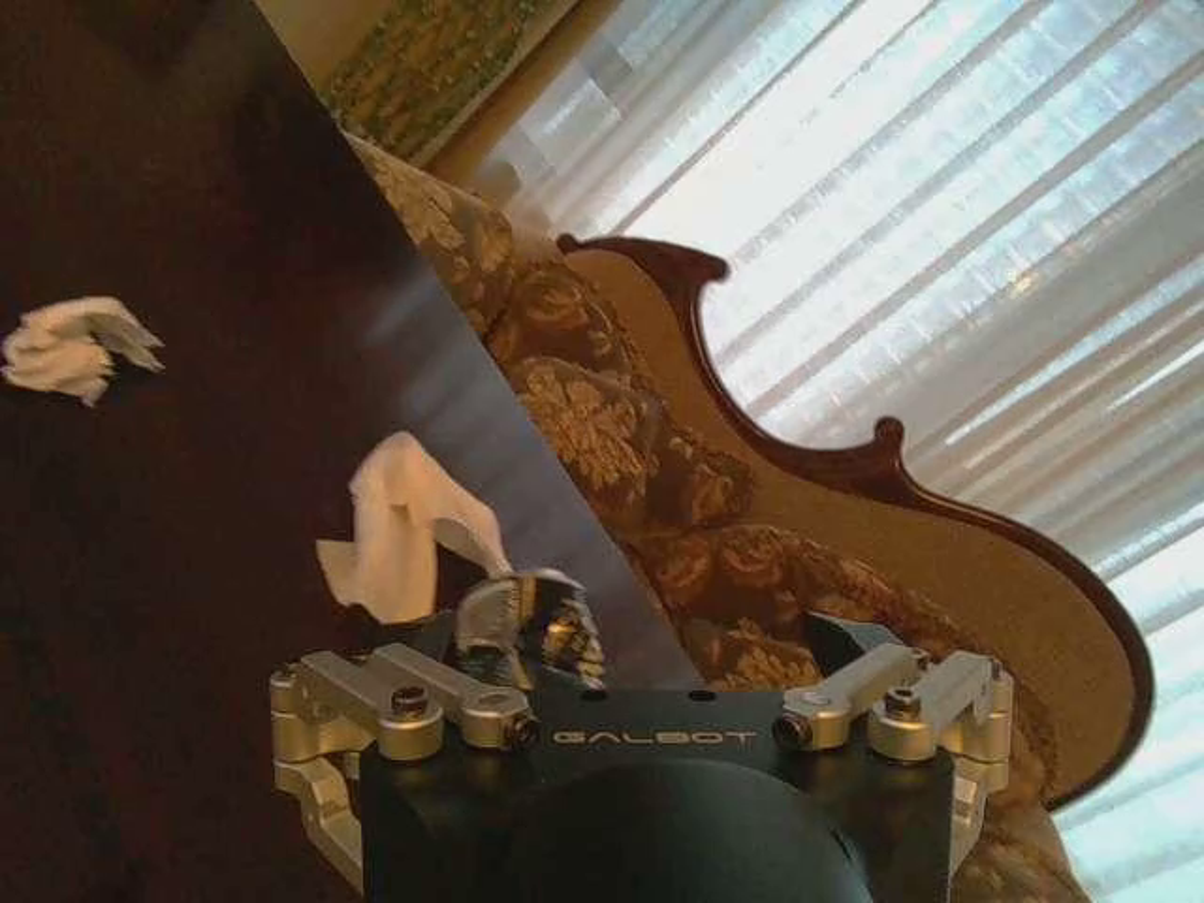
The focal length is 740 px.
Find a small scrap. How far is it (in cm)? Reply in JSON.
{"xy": [76, 347], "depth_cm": 27.6}
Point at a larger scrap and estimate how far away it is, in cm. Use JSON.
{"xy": [405, 535], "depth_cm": 35.3}
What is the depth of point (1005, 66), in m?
2.010
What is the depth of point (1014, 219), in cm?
201.6
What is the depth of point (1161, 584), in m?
1.918
